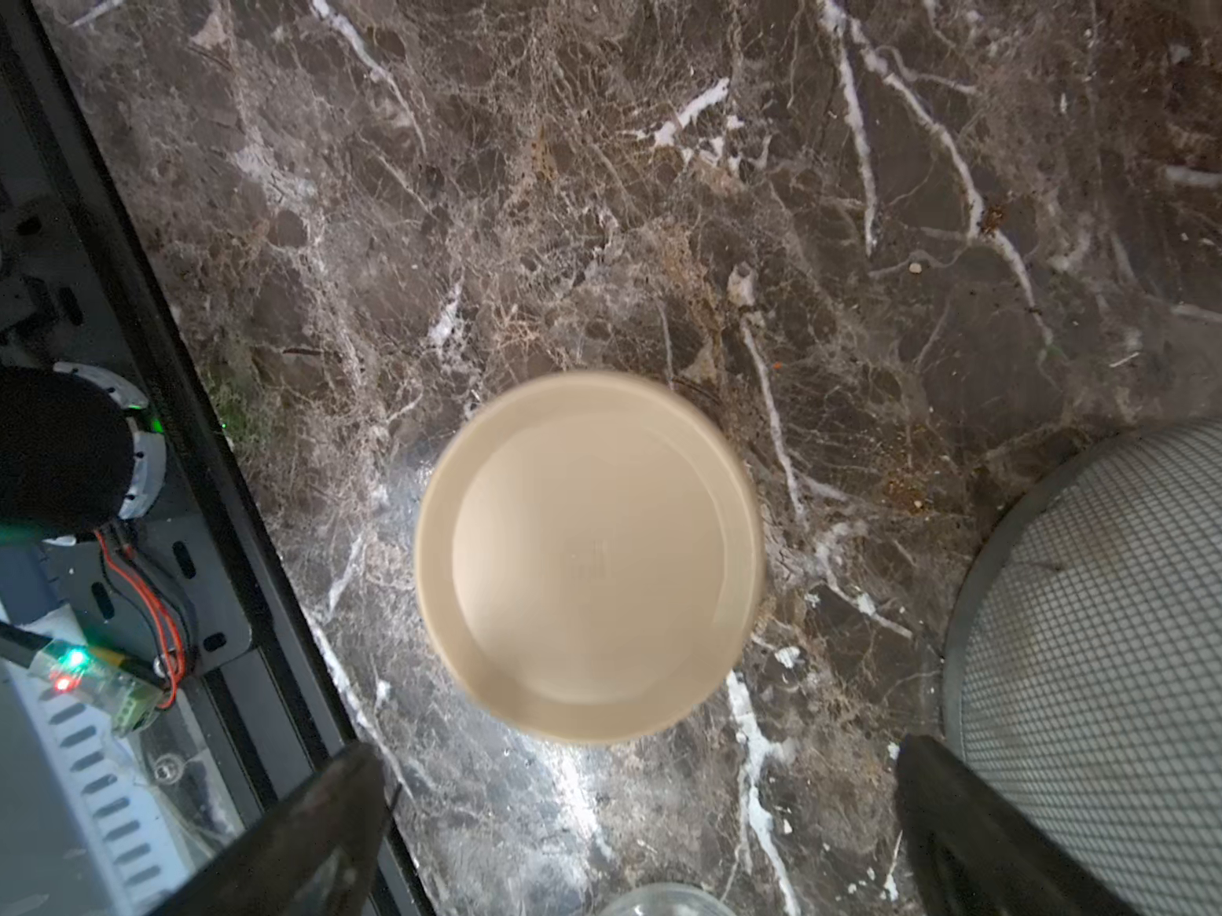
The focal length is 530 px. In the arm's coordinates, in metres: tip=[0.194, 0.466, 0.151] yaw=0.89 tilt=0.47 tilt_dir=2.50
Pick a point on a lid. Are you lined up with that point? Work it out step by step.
Lid: at (588, 554)
Where the gripper would land: (644, 708)
Offset right in the image ~ -0.013 m
Offset up in the image ~ 0.033 m
Image right, in the arm's axes = (cos(yaw), sin(yaw)) = (cos(0.89), sin(0.89)) = (0.629, 0.777)
Image up, in the arm's axes = (-sin(yaw), cos(yaw)) = (-0.777, 0.629)
Move = offset right * image right + offset up * image up = -0.013 * (0.629, 0.777) + 0.033 * (-0.777, 0.629) = (-0.034, 0.011) m
Target = tip + move = (0.194, 0.466) + (-0.034, 0.011) = (0.160, 0.477) m
Length of the move = sqrt((-0.034)**2 + 0.011**2) = 0.036 m
Lined up (within 0.02 m)? 0.036 >= 0.02, so no
